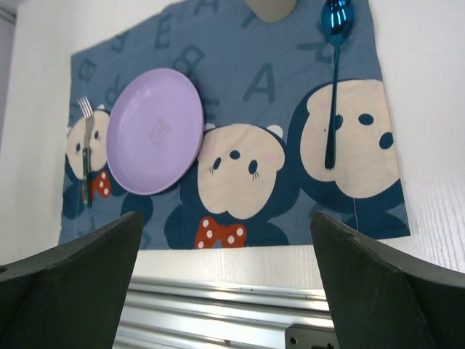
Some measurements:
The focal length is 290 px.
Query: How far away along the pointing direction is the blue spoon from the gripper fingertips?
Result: about 27.2 centimetres
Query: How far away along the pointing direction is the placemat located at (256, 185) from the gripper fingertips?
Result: about 15.0 centimetres
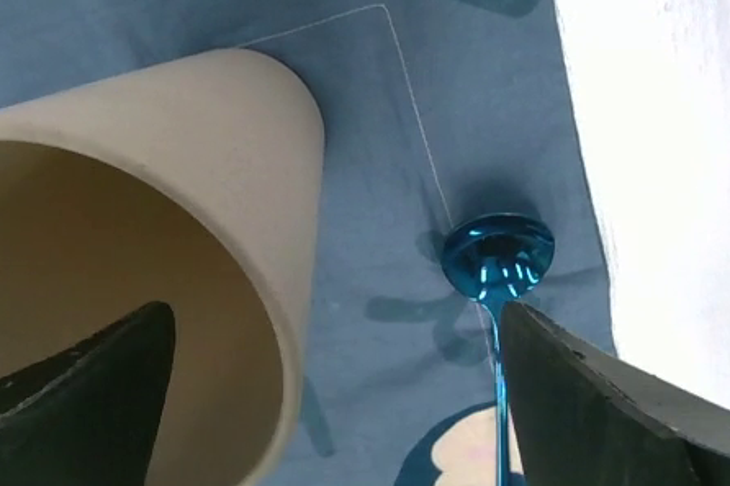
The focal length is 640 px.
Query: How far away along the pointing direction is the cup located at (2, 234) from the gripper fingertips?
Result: about 1.4 centimetres
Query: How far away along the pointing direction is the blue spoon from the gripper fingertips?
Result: about 4.8 centimetres
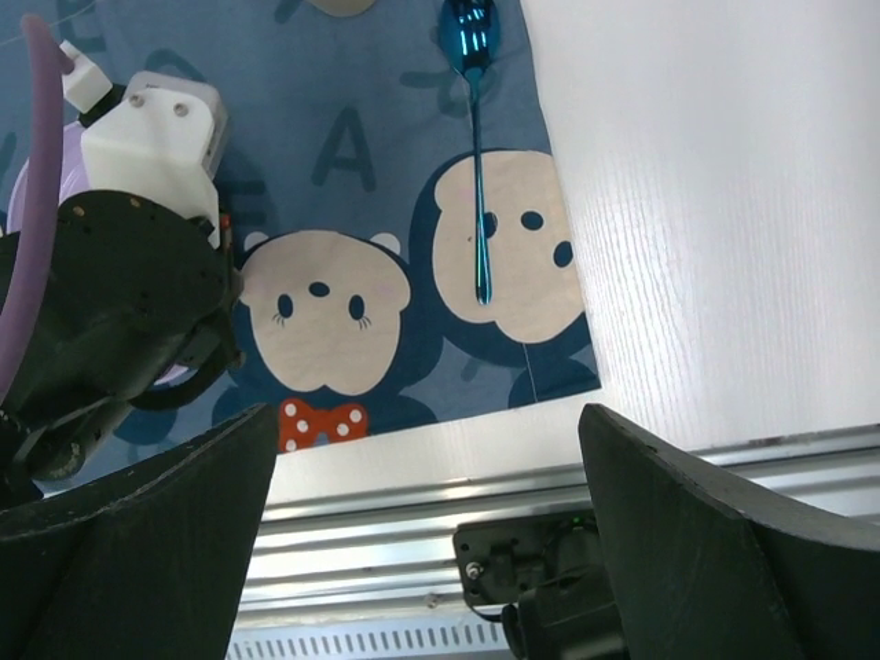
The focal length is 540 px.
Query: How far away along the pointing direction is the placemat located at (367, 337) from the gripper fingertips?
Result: about 18.6 centimetres
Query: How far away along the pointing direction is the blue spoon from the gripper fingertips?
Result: about 28.8 centimetres
